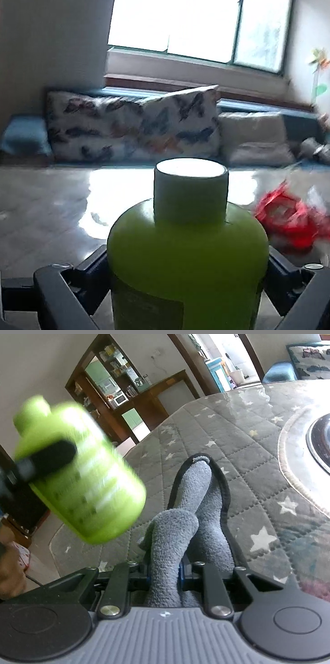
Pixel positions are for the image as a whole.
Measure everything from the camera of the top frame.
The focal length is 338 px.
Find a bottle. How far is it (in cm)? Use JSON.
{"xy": [188, 257], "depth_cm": 10.3}
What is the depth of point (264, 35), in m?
3.353
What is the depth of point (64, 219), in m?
0.465
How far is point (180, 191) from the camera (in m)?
0.108
